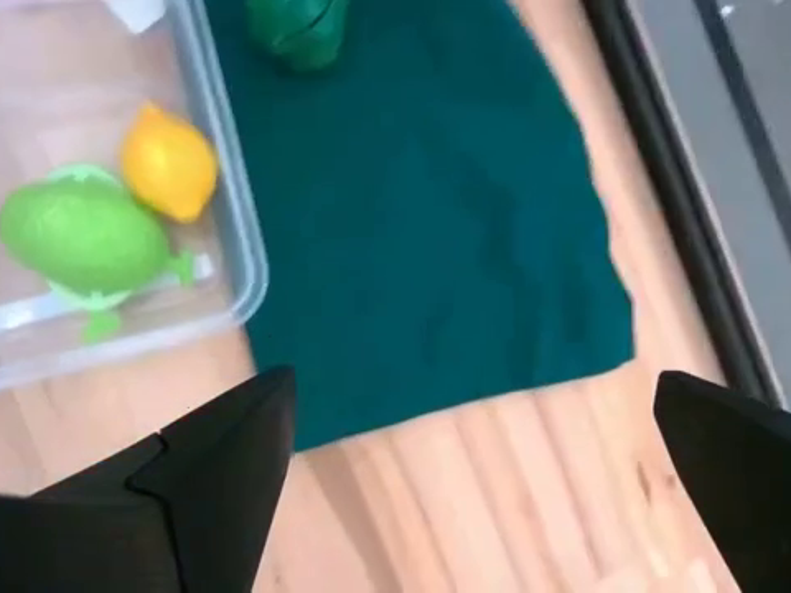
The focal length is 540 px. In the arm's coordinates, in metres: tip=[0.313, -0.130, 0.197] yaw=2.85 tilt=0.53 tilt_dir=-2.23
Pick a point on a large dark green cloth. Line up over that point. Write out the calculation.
Large dark green cloth: pixel (447, 298)
Where the gripper would land: (367, 376)
Gap right in the picture ≈ 0.046 m
Gap up in the picture ≈ 0.045 m
Picture right, in the arm's axes = (cos(yaw), sin(yaw)) = (cos(2.85), sin(2.85)) = (-0.958, 0.287)
Picture up, in the arm's axes = (-sin(yaw), cos(yaw)) = (-0.287, -0.958)
Move = gap right × picture right + gap up × picture up = 0.046 × (-0.958, 0.287) + 0.045 × (-0.287, -0.958) = (-0.057, -0.030) m
New position = tip + move = (0.313, -0.130) + (-0.057, -0.030) = (0.256, -0.160) m
Length of the move = √((-0.057)² + (-0.030)²) = 0.064 m
Already lined up (within 0.02 m)? 0.064 ≥ 0.02, so no
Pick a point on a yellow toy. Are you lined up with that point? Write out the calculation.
Yellow toy: pixel (168, 158)
Where the gripper would land: (367, 376)
Gap right in the picture ≈ -0.100 m
Gap up in the picture ≈ 0.101 m
Picture right, in the arm's axes = (cos(yaw), sin(yaw)) = (cos(2.85), sin(2.85)) = (-0.958, 0.287)
Picture up, in the arm's axes = (-sin(yaw), cos(yaw)) = (-0.287, -0.958)
Move = gap right × picture right + gap up × picture up = -0.100 × (-0.958, 0.287) + 0.101 × (-0.287, -0.958) = (0.067, -0.125) m
New position = tip + move = (0.313, -0.130) + (0.067, -0.125) = (0.380, -0.255) m
Length of the move = √(0.067² + (-0.125)²) = 0.142 m
Lined up (within 0.02 m)? 0.142 ≥ 0.02, so no
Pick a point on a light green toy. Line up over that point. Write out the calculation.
Light green toy: pixel (81, 233)
Where the gripper would land: (367, 376)
Gap right in the picture ≈ -0.133 m
Gap up in the picture ≈ 0.063 m
Picture right, in the arm's axes = (cos(yaw), sin(yaw)) = (cos(2.85), sin(2.85)) = (-0.958, 0.287)
Picture up, in the arm's axes = (-sin(yaw), cos(yaw)) = (-0.287, -0.958)
Move = gap right × picture right + gap up × picture up = -0.133 × (-0.958, 0.287) + 0.063 × (-0.287, -0.958) = (0.109, -0.099) m
New position = tip + move = (0.313, -0.130) + (0.109, -0.099) = (0.422, -0.229) m
Length of the move = √(0.109² + (-0.099)²) = 0.147 m
Already lined up (within 0.02 m)? 0.147 ≥ 0.02, so no
